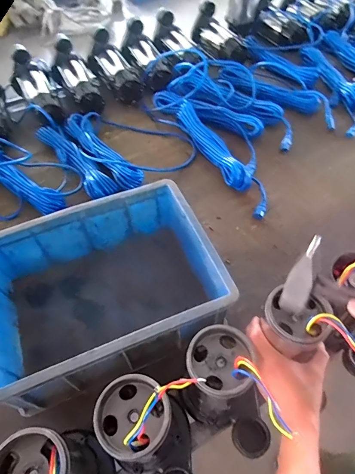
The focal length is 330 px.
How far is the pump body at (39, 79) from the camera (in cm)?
101.6
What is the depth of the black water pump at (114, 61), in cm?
108.6
